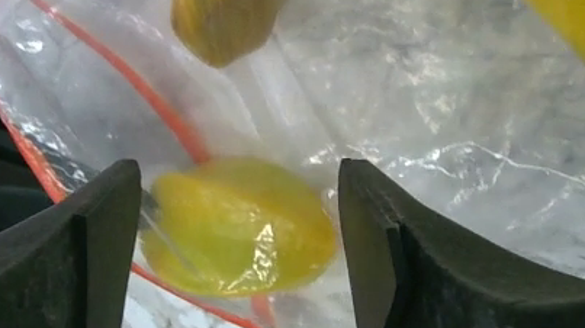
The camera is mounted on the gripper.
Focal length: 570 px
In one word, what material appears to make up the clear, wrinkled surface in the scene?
Plastic

Along the gripper's axis, how far is the point at 241,225 ahead of the jaws? [cm]
2.2

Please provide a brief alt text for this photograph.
Gripper fingers around a yellow-green object

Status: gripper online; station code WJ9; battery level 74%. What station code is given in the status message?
WJ9

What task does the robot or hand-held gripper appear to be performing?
Grasping or releasing an object

